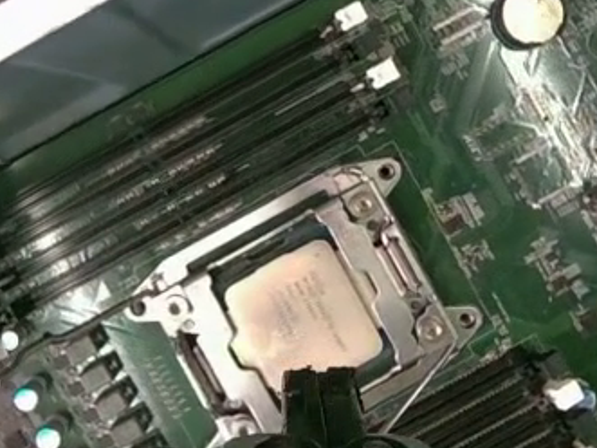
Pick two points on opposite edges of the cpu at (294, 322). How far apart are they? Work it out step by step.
True span ≈ 4.4 cm
Edge pixels: (234, 353), (355, 293)
Span in the image = √((355 − 234)² + (353 − 293)²) = 135 px
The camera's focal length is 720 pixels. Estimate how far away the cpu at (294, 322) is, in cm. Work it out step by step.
Distance from the camera = focal length × true span / span in the image = 720 × 4.4 / 135 = 23.5 cm
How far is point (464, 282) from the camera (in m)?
0.24
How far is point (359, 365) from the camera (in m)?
0.23
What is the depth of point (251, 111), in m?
0.24
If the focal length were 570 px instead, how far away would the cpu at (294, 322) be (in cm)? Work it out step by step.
Distance from the camera = focal length × true span / span in the image = 570 × 4.4 / 135 = 18.6 cm
